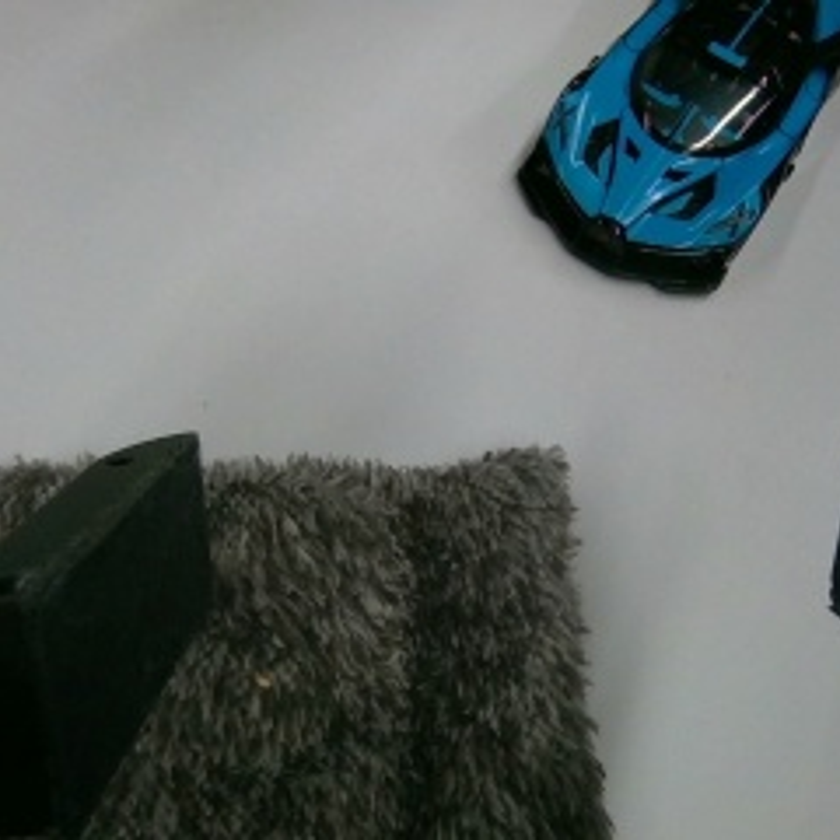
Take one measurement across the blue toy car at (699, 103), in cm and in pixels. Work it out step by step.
Physical span ≈ 6.4 cm
Opposite edges: (609, 47), (793, 161)
Span in the image = √((793 - 609)² + (161 - 47)²) = 216 px
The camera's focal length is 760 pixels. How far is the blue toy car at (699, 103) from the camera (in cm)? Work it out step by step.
Distance = focal length × physical span / span in the image = 760 × 6.4 / 216 = 22.5 cm
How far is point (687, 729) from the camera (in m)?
0.16
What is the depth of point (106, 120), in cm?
21.6
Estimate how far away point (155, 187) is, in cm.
20.8
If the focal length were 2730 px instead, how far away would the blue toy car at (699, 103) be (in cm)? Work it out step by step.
Distance = focal length × physical span / span in the image = 2730 × 6.4 / 216 = 80.9 cm
